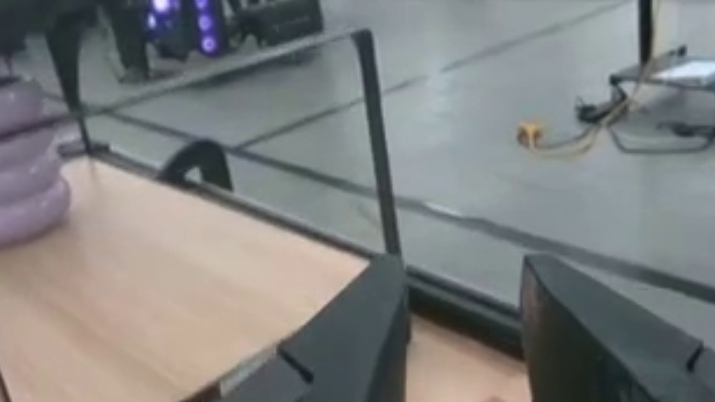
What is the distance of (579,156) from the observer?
9.895ft

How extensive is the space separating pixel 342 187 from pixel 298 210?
0.800 ft

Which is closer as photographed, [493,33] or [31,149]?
[31,149]

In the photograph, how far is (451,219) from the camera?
2660mm

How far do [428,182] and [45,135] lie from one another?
2.510 m

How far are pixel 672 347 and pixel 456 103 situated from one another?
152.55 inches

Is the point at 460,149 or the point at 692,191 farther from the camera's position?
the point at 460,149

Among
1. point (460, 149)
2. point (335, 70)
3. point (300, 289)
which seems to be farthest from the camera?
point (335, 70)

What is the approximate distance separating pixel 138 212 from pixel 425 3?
17.008 ft

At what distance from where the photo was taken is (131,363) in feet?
1.237

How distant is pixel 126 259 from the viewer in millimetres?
491

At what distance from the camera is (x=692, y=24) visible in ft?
12.902

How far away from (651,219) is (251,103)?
248.9 centimetres

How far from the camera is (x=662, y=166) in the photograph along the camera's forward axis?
9.261 feet

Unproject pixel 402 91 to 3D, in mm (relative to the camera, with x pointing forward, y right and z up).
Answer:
(4226, 260, 619)

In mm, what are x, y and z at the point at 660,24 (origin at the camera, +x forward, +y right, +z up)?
(4031, 1675, 975)

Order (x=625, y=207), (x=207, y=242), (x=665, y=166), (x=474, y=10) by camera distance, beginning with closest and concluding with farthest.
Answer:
(x=207, y=242), (x=625, y=207), (x=665, y=166), (x=474, y=10)

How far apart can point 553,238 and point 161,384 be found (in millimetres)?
2184

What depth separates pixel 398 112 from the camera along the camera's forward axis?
3921mm

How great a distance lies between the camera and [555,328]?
0.288 feet

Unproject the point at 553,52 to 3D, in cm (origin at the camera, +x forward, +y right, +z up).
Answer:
(446.4, 118.9, 90.0)

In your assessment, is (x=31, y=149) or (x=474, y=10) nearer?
(x=31, y=149)

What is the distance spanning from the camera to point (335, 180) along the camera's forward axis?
3070 mm
